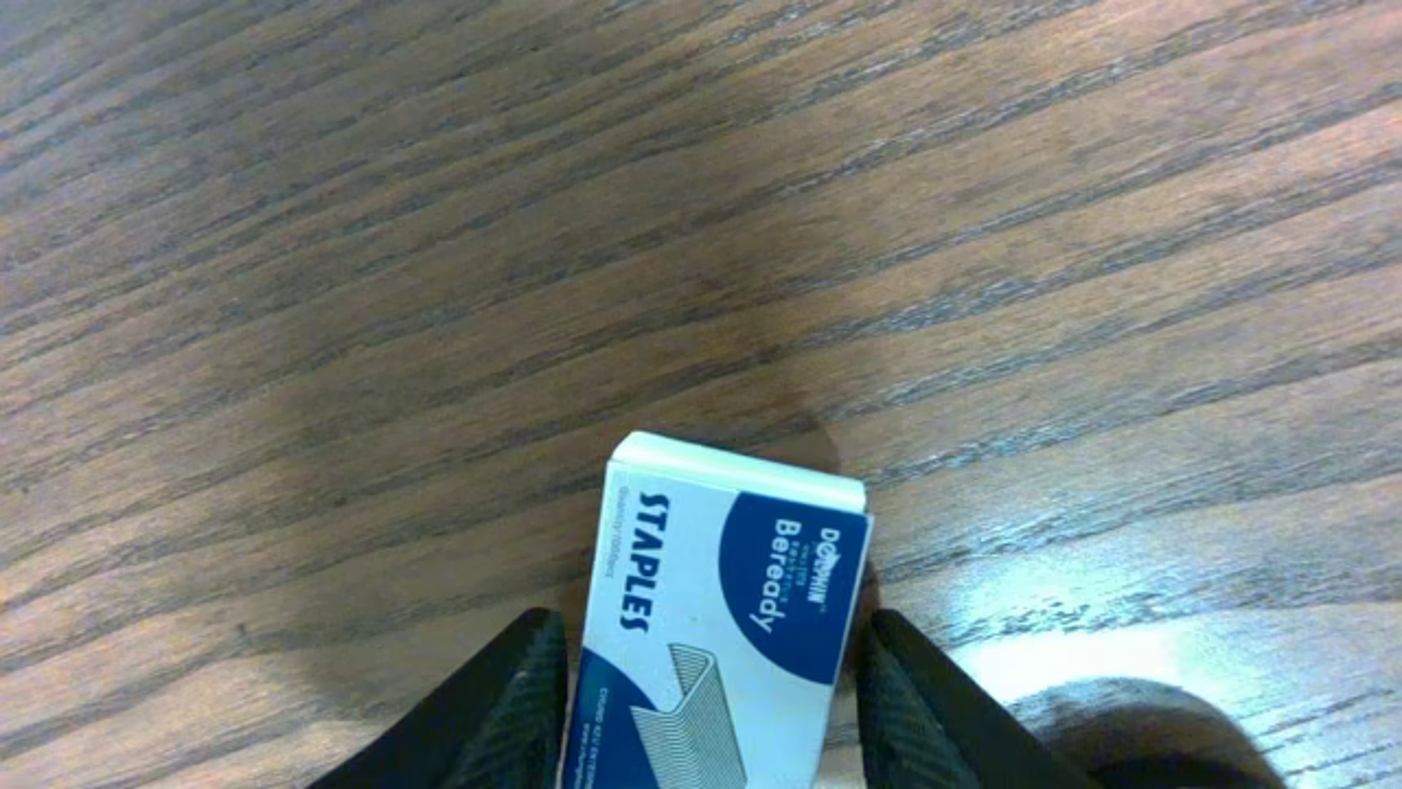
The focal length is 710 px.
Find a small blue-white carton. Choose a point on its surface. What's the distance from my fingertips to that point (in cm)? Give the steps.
Where the fingertips would meet: pixel (698, 646), depth ~ 9.5 cm
Small blue-white carton: pixel (732, 529), depth ~ 8.1 cm
Ahead = object depth - fingertip depth = 8.1 - 9.5 = -1.4 cm
Right of the fingertips ~ 0.4 cm
Down from the fingertips ~ -1.8 cm
Straight-line distance = sqrt(ahead**2 + right**2 + down**2) = sqrt((-1.4)**2 + 0.4**2 + (-1.8)**2) = 2.3 cm
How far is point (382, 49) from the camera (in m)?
0.091
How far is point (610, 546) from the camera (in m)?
0.083
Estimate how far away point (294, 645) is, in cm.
10.3
